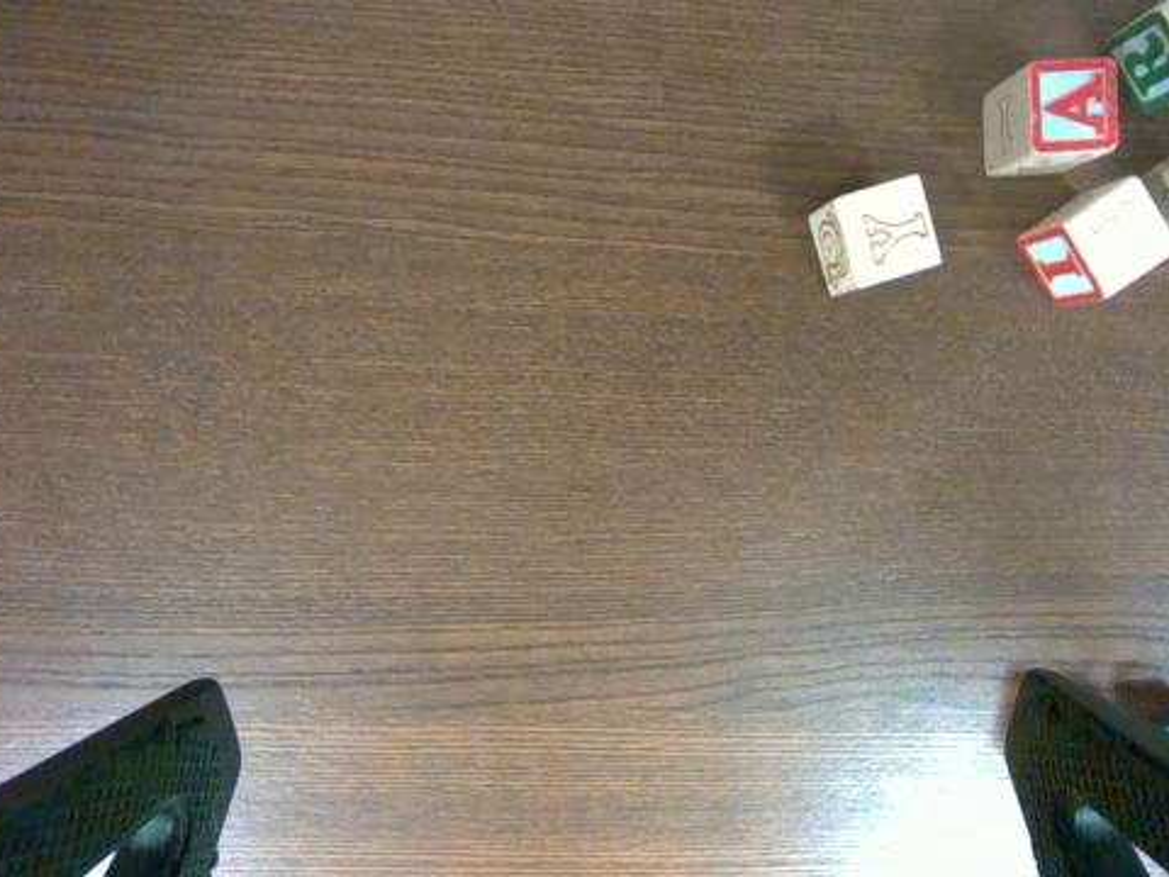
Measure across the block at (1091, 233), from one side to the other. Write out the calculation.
True size ~ 3.4 cm
Opposite edges: (1072, 201), (1124, 286)
Size in pixels = sqrt((1124 - 1072)**2 + (286 - 201)**2) = 100 px
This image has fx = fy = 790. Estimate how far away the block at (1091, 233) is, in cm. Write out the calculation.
Distance = focal length * true size / size in pixels = 790 * 3.4 / 100 = 26.9 cm
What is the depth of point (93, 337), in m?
0.273
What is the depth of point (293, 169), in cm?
27.3
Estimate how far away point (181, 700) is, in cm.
8.5
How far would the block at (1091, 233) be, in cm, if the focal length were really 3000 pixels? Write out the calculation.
Distance = focal length * true size / size in pixels = 3000 * 3.4 / 100 = 102.0 cm
